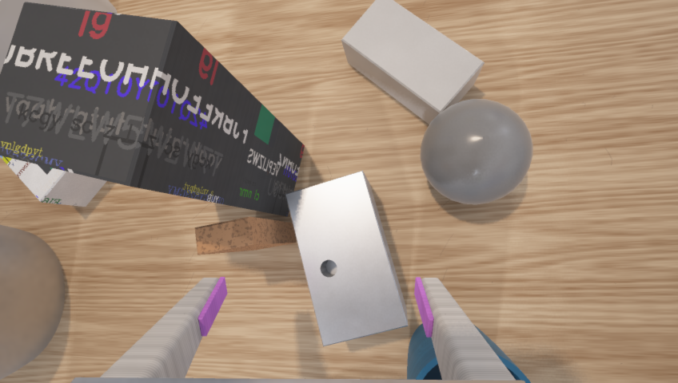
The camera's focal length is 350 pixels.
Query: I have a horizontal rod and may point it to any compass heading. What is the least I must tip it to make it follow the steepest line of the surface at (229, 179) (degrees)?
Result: 90
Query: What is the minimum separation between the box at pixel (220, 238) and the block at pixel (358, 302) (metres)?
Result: 0.011
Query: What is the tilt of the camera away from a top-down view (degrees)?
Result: 12
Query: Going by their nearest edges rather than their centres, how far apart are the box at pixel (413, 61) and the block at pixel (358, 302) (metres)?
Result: 0.049
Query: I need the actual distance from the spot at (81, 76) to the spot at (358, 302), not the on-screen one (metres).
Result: 0.132
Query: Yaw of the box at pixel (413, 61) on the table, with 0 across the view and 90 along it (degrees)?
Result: 42
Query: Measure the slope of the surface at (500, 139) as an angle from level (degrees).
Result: 12
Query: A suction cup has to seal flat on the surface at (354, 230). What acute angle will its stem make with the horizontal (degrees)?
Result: 90
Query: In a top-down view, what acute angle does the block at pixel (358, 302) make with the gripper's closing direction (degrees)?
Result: 75
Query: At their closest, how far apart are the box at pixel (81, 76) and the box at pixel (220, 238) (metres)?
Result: 0.004
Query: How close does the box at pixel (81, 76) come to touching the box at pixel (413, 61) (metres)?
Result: 0.057
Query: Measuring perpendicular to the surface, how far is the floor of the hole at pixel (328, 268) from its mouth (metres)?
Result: 0.014
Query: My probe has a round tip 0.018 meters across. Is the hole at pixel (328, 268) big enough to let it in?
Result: nope
